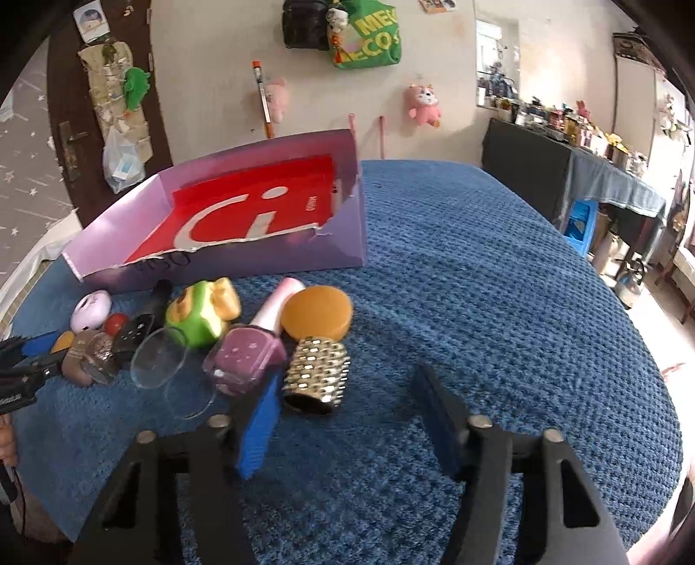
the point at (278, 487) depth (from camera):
89 mm
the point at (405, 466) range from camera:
93 mm
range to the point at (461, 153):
1245 mm
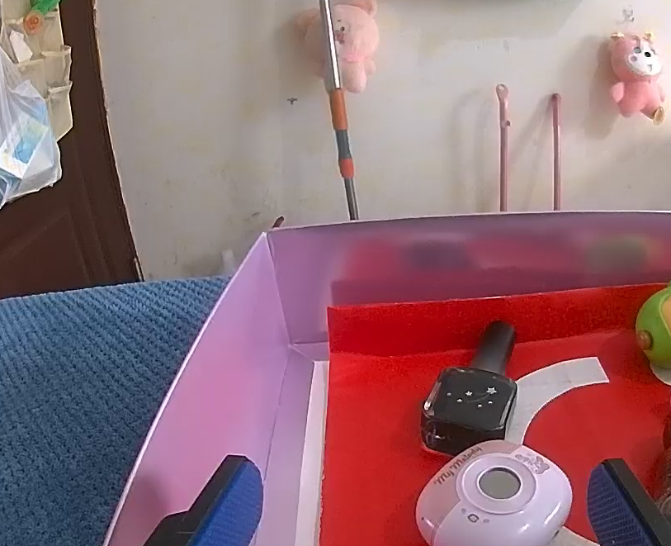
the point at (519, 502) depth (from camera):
140 mm
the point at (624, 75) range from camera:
1085 mm
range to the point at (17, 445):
226 mm
